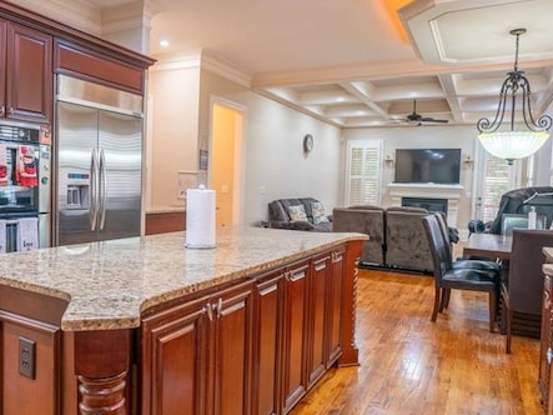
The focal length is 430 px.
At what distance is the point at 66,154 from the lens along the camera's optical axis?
348 cm

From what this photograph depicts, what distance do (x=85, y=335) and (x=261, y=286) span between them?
3.09 ft

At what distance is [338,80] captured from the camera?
20.9 ft

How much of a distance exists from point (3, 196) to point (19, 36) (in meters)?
1.19

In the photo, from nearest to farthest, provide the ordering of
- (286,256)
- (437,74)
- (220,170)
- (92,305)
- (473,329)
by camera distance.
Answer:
(92,305)
(286,256)
(473,329)
(437,74)
(220,170)

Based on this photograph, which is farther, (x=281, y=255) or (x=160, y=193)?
(x=160, y=193)

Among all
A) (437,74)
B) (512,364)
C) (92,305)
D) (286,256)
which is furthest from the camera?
(437,74)

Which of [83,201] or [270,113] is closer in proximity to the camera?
[83,201]

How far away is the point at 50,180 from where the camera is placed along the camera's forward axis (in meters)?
3.33

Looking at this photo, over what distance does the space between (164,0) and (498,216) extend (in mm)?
5213

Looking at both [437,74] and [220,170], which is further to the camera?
[220,170]

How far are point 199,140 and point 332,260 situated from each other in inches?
140

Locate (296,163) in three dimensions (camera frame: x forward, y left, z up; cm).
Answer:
(898, -40, 92)

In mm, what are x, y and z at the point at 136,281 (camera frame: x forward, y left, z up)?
(1429, 473, -251)

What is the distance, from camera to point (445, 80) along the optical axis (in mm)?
6573

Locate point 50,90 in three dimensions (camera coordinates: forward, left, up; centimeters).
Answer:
(333, 181, 93)

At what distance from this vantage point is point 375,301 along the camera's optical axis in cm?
481

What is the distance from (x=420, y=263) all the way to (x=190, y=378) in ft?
17.2

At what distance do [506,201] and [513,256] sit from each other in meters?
3.19

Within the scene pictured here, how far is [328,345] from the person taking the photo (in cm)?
282

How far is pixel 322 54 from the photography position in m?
5.73

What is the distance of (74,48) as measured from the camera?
3.51 meters

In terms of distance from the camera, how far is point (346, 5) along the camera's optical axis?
4146mm
